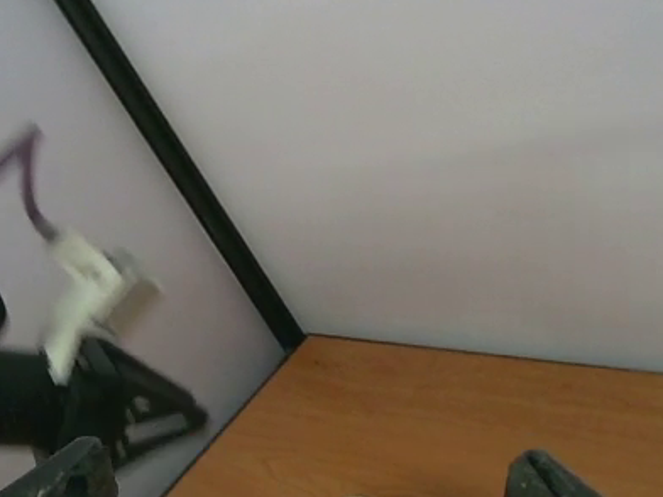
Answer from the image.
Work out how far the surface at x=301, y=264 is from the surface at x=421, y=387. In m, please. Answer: 0.232 metres
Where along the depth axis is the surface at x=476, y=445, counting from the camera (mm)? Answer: 622 millimetres
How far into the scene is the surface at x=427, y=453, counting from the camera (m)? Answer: 0.642 metres
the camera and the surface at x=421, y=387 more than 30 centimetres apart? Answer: yes
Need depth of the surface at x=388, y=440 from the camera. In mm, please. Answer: 683 millimetres
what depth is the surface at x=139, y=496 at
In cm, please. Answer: 83.1 centimetres
